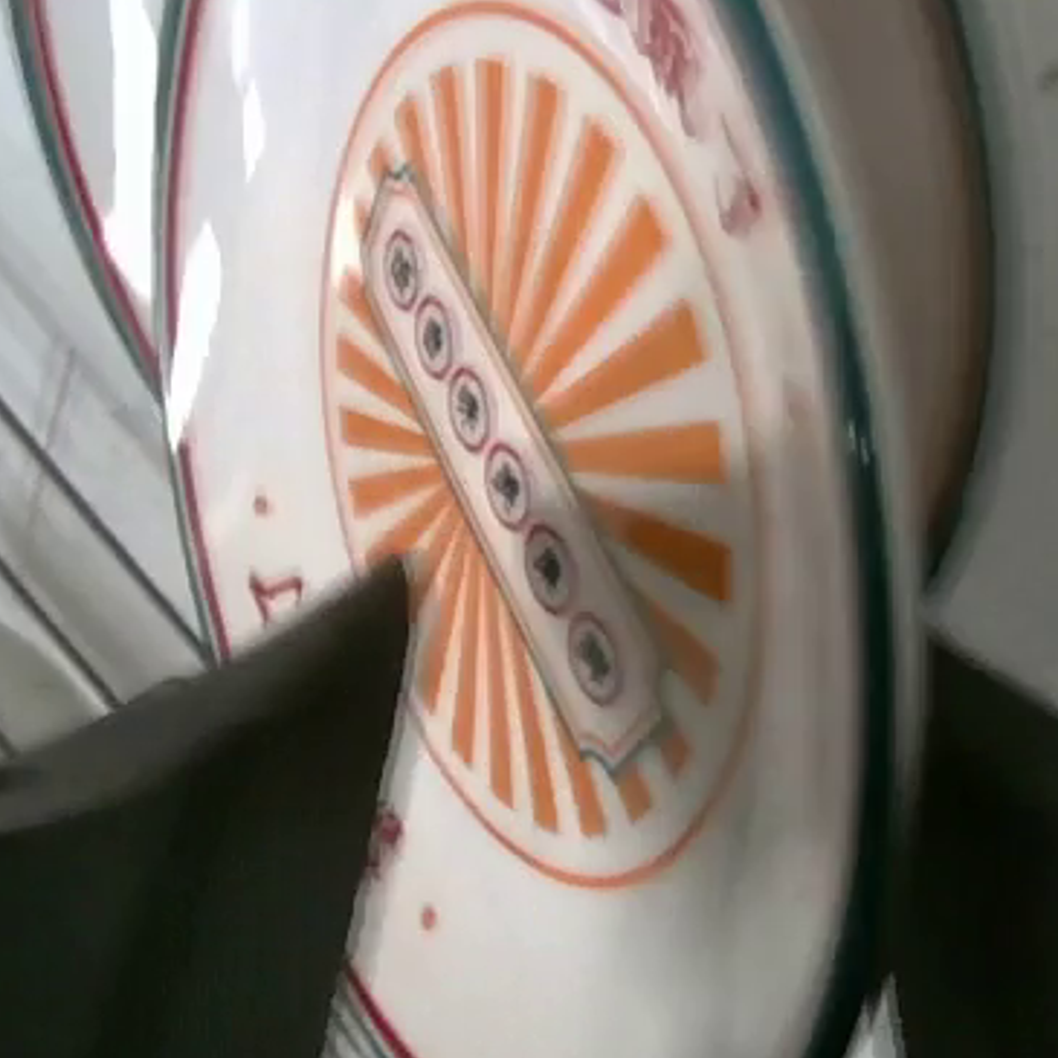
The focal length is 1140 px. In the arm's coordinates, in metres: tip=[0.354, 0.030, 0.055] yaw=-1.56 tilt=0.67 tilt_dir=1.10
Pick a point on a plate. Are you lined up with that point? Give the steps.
Plate: pixel (534, 308)
Going straight down, the gripper lands at: (793, 436)
Gap right in the picture: about -0.011 m
Gap up in the picture: about 0.037 m
Picture right, in the arm's axes = (cos(yaw), sin(yaw)) = (cos(-1.56), sin(-1.56)) = (0.011, -1.000)
Picture up, in the arm's axes = (-sin(yaw), cos(yaw)) = (1.000, 0.011)
Move = gap right * picture right + gap up * picture up = -0.011 * (0.011, -1.000) + 0.037 * (1.000, 0.011) = (0.037, 0.011) m
New position = tip + move = (0.354, 0.030) + (0.037, 0.011) = (0.391, 0.041) m
Length of the move = sqrt(0.037^2 + 0.011^2) = 0.039 m
Lined up (within 0.02 m)? 0.039 >= 0.02, so no
